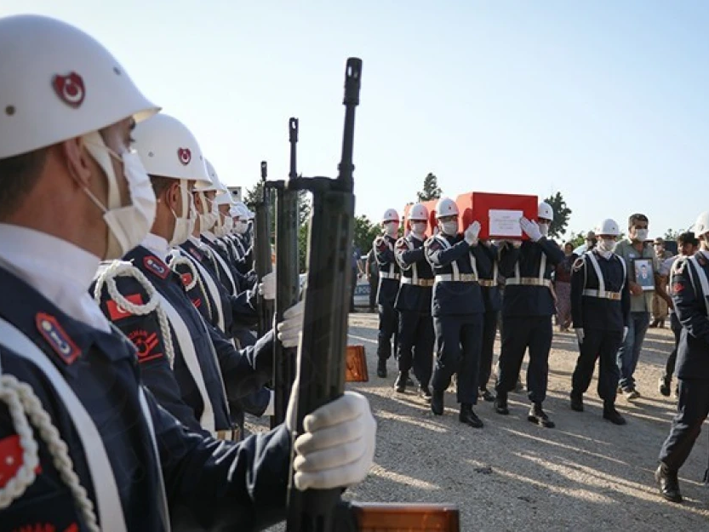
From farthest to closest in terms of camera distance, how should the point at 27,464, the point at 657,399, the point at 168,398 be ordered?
the point at 657,399 > the point at 168,398 > the point at 27,464

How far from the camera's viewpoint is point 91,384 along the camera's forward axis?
1320 millimetres

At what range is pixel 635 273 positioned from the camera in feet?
30.1

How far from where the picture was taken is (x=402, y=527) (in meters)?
1.63

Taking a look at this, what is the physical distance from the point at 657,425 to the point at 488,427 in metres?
2.01

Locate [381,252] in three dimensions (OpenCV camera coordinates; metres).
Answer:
(0.41, -0.21, 10.14)

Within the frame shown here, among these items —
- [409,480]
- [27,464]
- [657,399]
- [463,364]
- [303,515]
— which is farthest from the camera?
[657,399]

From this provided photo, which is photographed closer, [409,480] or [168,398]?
[168,398]

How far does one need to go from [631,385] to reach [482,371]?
1.97m

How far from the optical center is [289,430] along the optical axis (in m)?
1.59

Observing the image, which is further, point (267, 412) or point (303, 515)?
point (267, 412)

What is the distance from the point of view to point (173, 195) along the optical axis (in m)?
3.06

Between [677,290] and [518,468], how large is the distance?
1.99 meters

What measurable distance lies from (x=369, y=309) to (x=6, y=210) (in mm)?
19057

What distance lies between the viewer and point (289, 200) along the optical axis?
9.25 feet

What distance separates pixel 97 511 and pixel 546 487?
4.79m

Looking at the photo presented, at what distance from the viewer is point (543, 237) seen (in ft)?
24.8

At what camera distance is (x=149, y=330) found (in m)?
2.31

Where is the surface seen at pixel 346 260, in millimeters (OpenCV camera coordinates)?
(-17, -13, 1494)

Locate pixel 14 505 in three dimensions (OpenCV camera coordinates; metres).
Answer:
(-0.54, 0.38, 1.06)

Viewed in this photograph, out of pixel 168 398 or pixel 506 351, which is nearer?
pixel 168 398

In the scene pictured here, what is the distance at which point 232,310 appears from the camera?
15.9 feet

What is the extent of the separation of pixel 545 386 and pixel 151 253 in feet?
18.4
